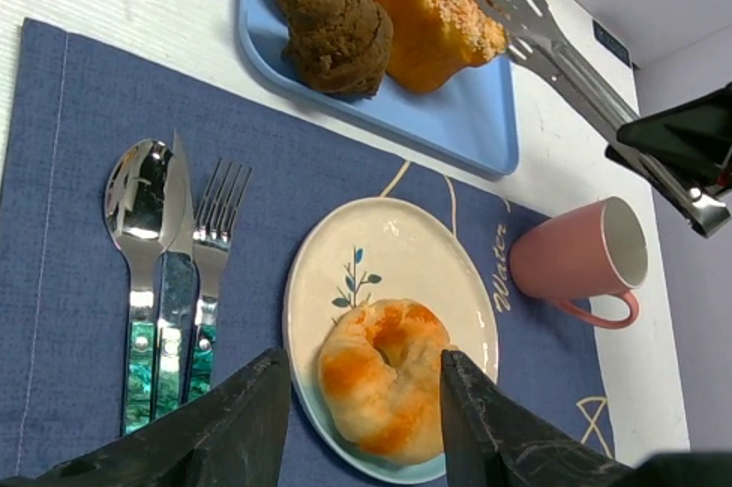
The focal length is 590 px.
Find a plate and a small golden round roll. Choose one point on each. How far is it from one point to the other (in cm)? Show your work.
Plate: at (404, 253), depth ≈ 45.4 cm
Small golden round roll: at (384, 346), depth ≈ 39.9 cm
Gap in the image plane ≈ 6.8 cm
Depth gap = 45.4 - 39.9 = 5.5 cm
Total distance = sqrt(gap in the image plane^2 + depth gap^2) = sqrt(6.8^2 + 5.5^2) = 8.7 cm
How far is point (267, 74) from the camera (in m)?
0.39
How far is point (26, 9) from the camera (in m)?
0.30
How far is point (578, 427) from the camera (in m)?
0.57
